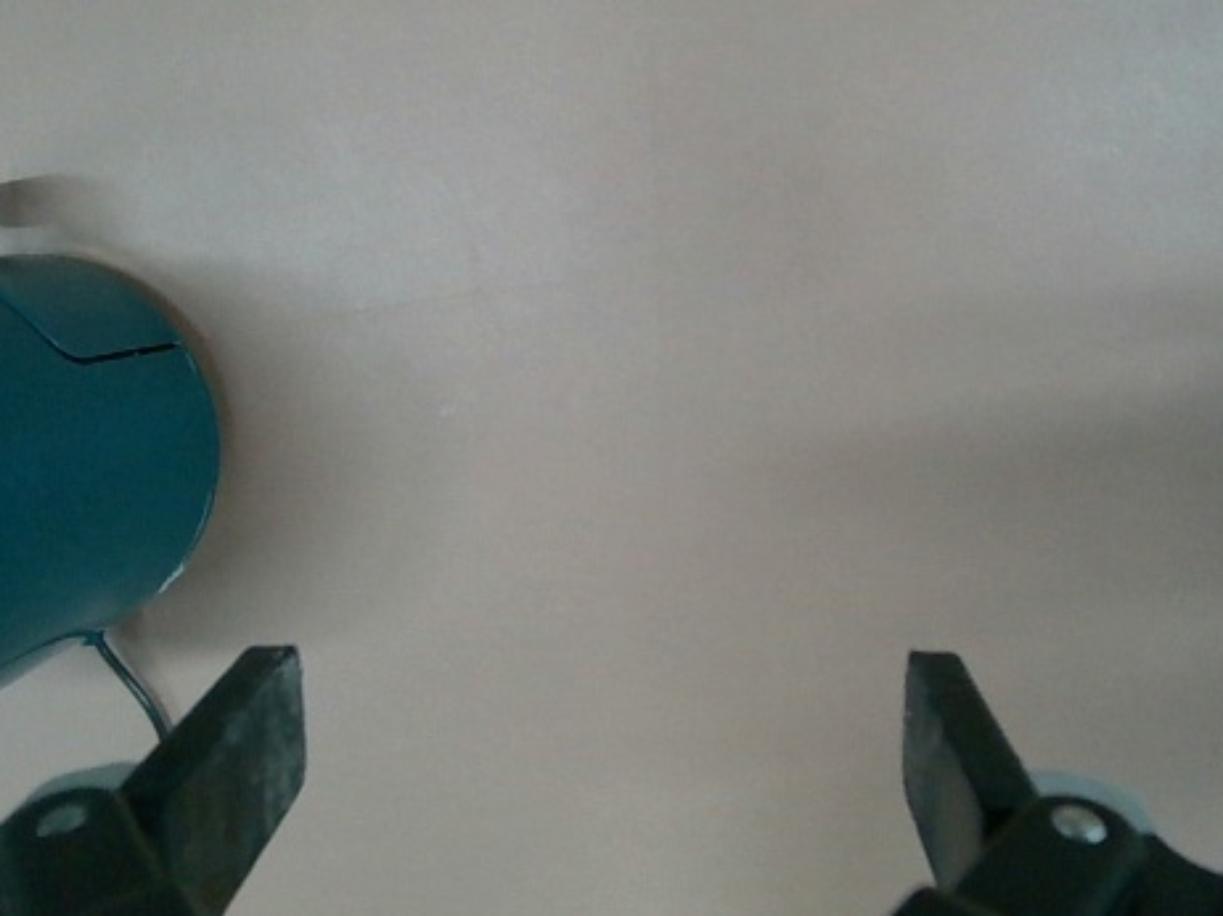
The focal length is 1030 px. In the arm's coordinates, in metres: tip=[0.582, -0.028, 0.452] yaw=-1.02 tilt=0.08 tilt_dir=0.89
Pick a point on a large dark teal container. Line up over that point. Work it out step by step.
Large dark teal container: pixel (14, 424)
Where the gripper would land: (673, 422)
Gap right in the picture ≈ -0.286 m
Gap up in the picture ≈ 0.021 m
Picture right, in the arm's axes = (cos(yaw), sin(yaw)) = (cos(-1.02), sin(-1.02)) = (0.523, -0.852)
Picture up, in the arm's axes = (-sin(yaw), cos(yaw)) = (0.852, 0.523)
Move = gap right * picture right + gap up * picture up = -0.286 * (0.523, -0.852) + 0.021 * (0.852, 0.523) = (-0.132, 0.255) m
Goal = tip + move = (0.582, -0.028) + (-0.132, 0.255) = (0.450, 0.227) m
Length of the move = sqrt((-0.132)^2 + 0.255^2) = 0.287 m
Lined up before the move (within 0.02 m)? 0.287 >= 0.02, so no
